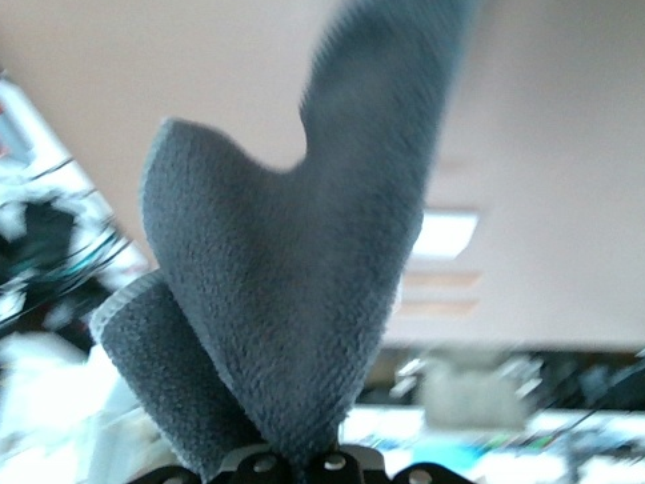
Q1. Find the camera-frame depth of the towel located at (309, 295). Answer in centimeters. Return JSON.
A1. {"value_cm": 13.6}

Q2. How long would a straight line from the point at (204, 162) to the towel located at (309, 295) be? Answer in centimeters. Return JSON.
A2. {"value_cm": 5.2}

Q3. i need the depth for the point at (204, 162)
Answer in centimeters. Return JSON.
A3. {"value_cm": 15.2}

